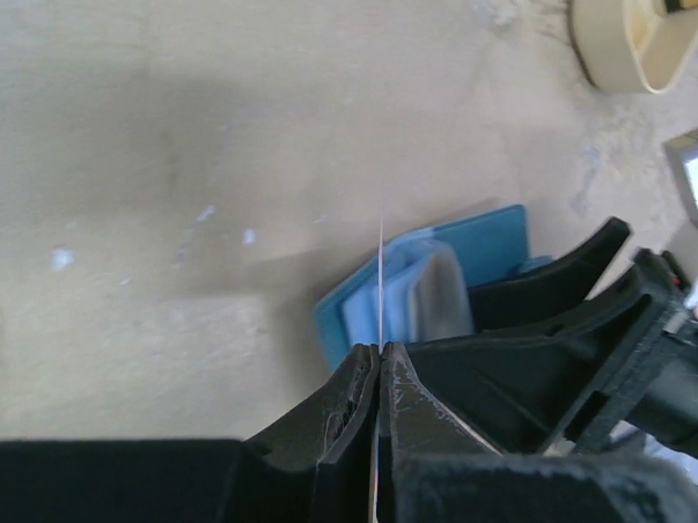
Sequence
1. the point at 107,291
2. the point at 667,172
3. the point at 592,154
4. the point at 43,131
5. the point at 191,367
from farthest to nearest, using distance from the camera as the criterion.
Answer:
the point at 667,172 > the point at 592,154 > the point at 191,367 > the point at 107,291 > the point at 43,131

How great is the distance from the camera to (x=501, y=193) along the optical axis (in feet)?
1.048

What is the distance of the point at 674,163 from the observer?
0.188 m

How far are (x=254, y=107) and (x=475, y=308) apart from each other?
0.499ft

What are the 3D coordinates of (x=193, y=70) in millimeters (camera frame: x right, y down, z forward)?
(-60, -75, 203)

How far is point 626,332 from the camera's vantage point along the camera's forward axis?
176 millimetres

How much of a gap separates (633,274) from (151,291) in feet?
0.631

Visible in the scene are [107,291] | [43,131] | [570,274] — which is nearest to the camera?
[43,131]

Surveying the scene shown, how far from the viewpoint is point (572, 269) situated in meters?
0.250

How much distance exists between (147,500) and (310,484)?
1.5cm

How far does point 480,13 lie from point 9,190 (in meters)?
0.242

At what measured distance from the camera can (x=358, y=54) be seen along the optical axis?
241mm

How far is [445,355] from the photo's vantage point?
210 mm

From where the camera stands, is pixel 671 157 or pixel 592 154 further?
pixel 592 154

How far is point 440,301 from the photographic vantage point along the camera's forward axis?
0.234 metres

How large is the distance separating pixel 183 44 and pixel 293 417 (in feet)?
0.543

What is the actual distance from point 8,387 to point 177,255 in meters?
0.074

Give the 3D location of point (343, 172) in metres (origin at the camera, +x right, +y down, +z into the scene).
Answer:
(-0.002, -0.044, 0.250)

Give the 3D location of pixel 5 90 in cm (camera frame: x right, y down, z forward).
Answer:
(-11.0, -5.5, 17.5)

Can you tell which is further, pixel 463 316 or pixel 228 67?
pixel 463 316

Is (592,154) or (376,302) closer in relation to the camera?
(376,302)

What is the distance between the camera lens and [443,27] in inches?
10.44

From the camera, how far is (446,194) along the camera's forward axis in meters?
0.292
